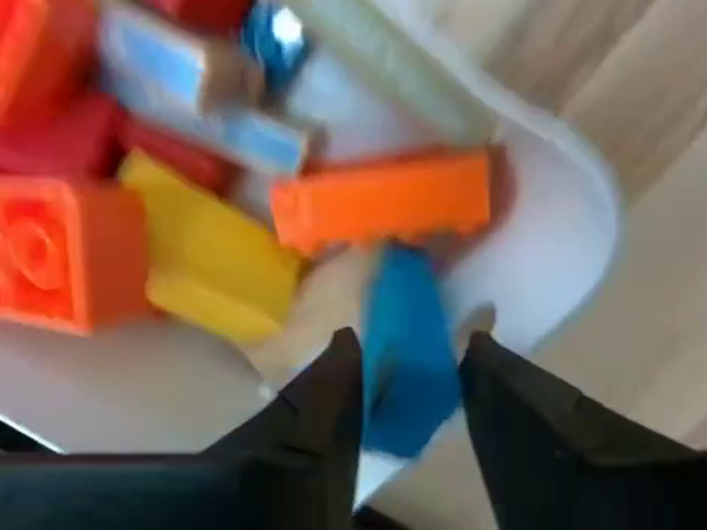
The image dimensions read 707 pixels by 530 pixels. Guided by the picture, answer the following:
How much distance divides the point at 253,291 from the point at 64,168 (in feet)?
0.211

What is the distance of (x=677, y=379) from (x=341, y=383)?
0.188 metres

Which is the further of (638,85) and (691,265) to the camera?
(691,265)

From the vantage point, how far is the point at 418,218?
14.8cm

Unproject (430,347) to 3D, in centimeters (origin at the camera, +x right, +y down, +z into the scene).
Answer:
(1.7, 1.8, 10.5)

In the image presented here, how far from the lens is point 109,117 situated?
14.8 centimetres

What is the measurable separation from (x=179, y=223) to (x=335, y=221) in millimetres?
47

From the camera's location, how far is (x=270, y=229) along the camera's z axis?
169mm

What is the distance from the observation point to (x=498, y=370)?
8.4 centimetres

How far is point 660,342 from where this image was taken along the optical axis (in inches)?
7.69

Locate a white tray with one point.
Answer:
(565, 223)

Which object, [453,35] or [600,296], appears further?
[600,296]

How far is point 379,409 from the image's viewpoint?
0.099 meters

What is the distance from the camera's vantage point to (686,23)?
0.150m

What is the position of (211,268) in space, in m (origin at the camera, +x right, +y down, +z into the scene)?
(-0.044, 0.001, 0.152)

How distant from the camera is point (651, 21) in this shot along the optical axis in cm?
15.1

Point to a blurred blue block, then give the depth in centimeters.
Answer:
(409, 347), 10.4 centimeters

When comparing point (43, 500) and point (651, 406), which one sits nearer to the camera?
point (43, 500)

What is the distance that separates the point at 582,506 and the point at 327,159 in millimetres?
137
